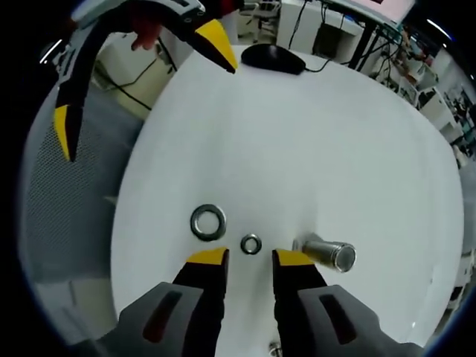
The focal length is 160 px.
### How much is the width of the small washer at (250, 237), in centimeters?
1.9 cm.

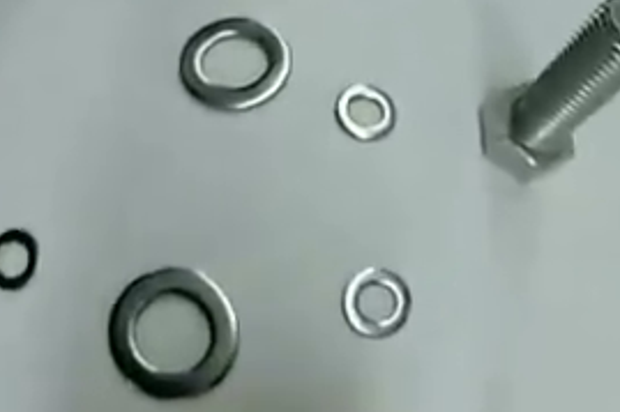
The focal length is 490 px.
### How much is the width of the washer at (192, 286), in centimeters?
3.6 cm.

